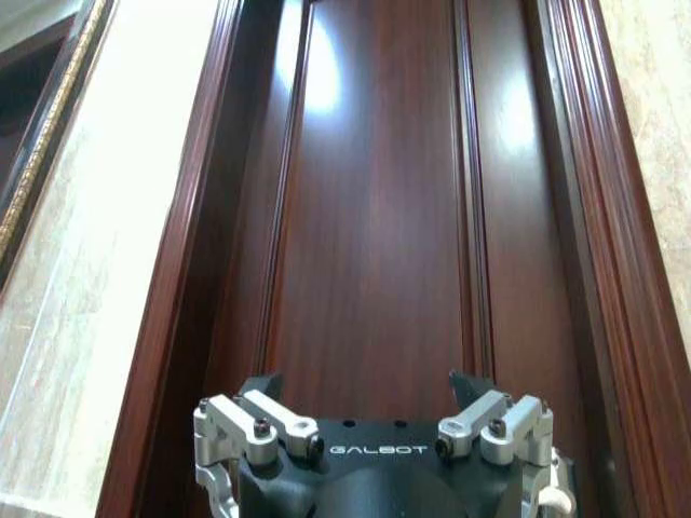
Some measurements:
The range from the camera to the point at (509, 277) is 57.7 centimetres.
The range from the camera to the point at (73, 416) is 70.1 centimetres.
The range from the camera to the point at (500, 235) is 60.5 centimetres.
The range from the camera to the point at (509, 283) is 57.5 centimetres.
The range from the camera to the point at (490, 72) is 72.1 centimetres.
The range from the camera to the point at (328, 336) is 66.6 centimetres.
